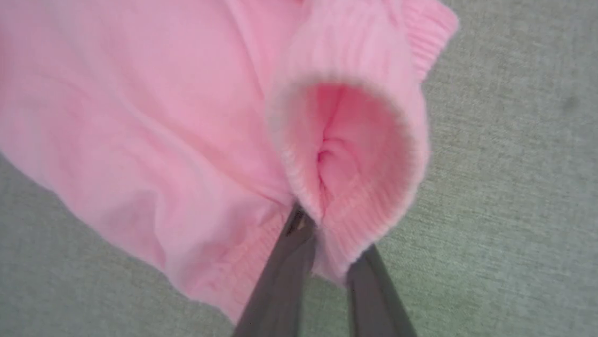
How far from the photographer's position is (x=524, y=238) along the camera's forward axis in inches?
3.49

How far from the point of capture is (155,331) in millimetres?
108

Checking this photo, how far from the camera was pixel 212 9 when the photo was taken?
0.112m

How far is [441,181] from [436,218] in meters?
0.014

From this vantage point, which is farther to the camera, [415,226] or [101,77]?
[101,77]

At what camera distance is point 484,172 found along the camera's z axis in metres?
0.092

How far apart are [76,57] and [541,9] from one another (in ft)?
0.646

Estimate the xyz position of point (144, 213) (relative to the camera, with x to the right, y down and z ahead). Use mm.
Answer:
(-64, 19, 113)

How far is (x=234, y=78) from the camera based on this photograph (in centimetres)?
11.1

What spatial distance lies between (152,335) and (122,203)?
0.183 feet

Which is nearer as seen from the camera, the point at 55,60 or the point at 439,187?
the point at 439,187

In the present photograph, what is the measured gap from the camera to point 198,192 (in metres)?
0.109

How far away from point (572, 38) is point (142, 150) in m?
0.178

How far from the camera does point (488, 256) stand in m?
0.090

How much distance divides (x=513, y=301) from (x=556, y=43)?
98 mm

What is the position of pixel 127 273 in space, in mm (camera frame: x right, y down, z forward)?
(-71, 44, 112)

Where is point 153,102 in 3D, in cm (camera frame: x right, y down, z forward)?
(-6.1, -2.8, 11.5)

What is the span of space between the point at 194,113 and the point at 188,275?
6.7 centimetres

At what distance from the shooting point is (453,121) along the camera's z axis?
0.094m

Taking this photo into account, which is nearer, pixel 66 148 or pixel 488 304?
pixel 488 304

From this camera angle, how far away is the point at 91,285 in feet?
0.371
